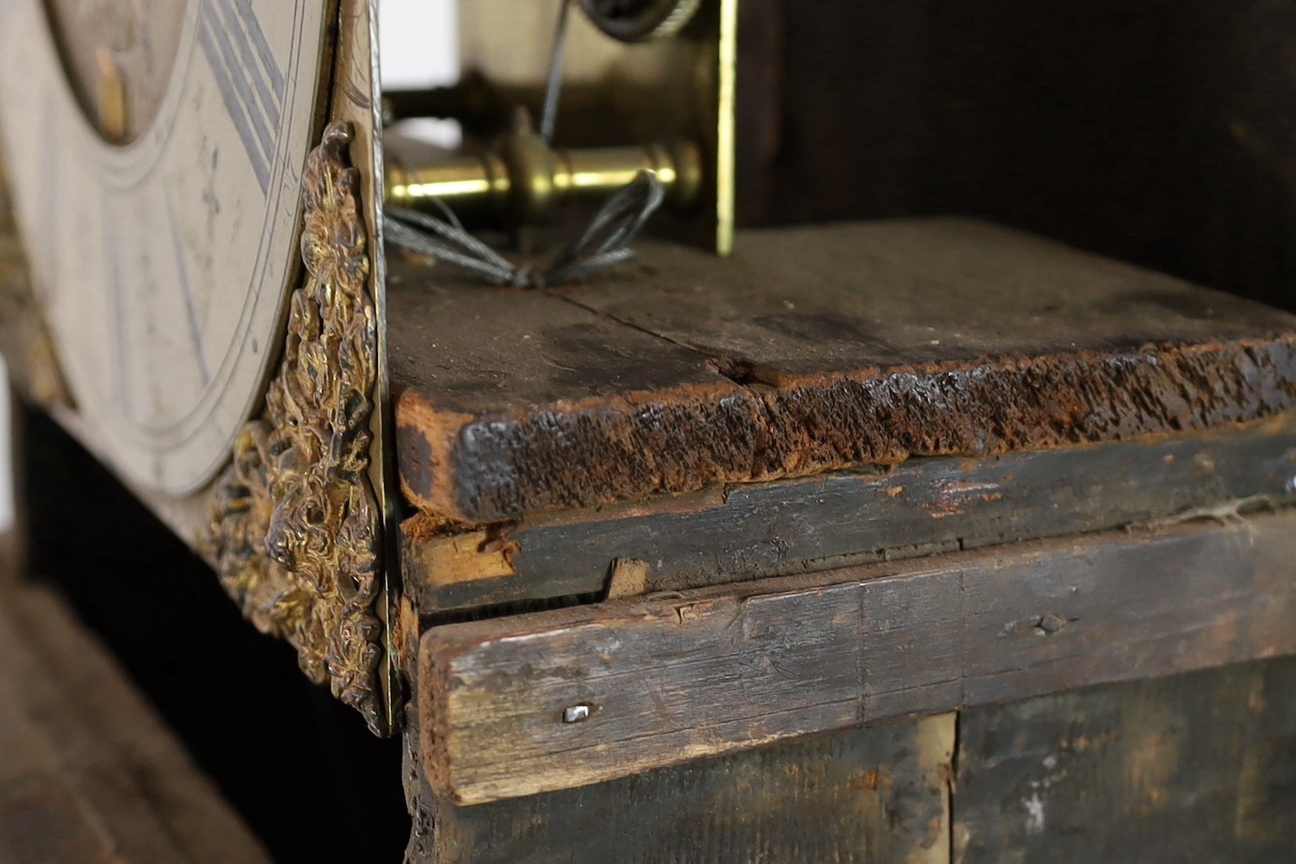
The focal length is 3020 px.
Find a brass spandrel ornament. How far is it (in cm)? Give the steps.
Pixel: (318, 461)
Endpoints: (309, 675), (332, 128)
Apparent span = sqrt((332 - 309)**2 + (675 - 128)**2) = 547 px
Actual span ~ 8.1 cm
Depth = focal length * actual span / apparent span = 3020 * 8.1 / 547 = 44.7 cm
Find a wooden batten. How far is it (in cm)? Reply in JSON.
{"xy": [898, 644], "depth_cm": 46.4}
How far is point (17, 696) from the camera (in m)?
0.63
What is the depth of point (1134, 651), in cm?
48.7
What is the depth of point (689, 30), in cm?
54.2
